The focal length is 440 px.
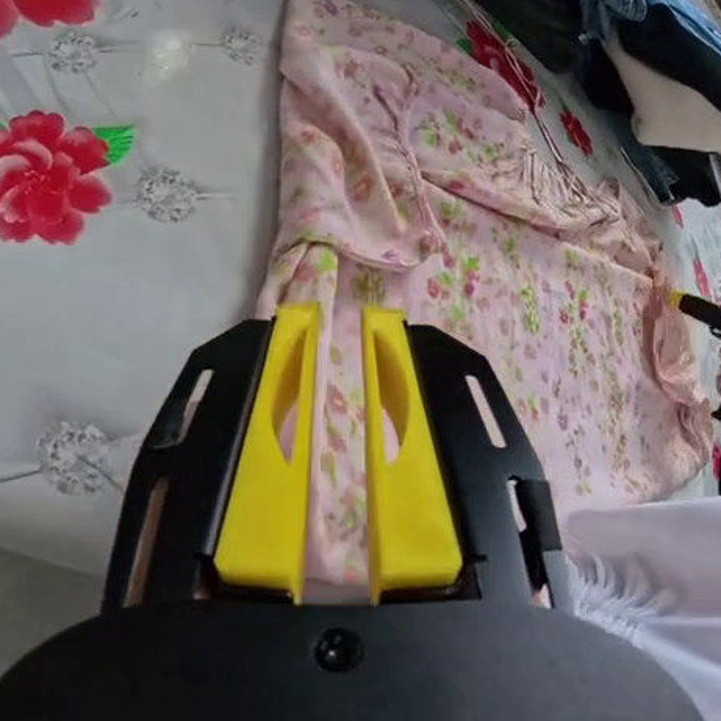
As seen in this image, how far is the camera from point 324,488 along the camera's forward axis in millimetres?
214

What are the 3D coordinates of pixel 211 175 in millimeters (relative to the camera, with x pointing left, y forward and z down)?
(84, 225, -102)

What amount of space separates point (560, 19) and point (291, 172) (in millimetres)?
547

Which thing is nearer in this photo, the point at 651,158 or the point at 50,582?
the point at 50,582

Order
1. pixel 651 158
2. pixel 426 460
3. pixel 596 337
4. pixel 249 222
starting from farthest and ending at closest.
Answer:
pixel 651 158 > pixel 596 337 > pixel 249 222 > pixel 426 460

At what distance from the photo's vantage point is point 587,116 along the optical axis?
0.576m

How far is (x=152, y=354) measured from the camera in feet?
0.638

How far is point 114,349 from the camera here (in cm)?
18.5

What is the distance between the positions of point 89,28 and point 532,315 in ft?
1.287

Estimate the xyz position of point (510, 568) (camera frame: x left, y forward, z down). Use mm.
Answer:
(-24, 65, 34)

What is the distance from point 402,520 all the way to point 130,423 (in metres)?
0.157

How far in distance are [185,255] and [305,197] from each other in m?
0.071

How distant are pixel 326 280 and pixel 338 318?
1.42 inches

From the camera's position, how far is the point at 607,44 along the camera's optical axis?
1.657 feet

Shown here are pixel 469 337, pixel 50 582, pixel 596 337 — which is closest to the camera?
pixel 50 582

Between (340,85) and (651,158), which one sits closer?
(340,85)

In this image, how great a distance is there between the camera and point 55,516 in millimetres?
162

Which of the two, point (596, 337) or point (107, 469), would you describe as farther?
point (596, 337)

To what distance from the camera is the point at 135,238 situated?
197 mm

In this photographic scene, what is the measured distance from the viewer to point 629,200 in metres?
0.544

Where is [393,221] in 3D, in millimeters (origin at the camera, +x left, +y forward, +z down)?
(-21, 268, -87)

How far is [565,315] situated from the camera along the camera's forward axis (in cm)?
39.3

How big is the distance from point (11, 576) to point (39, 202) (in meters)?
0.177
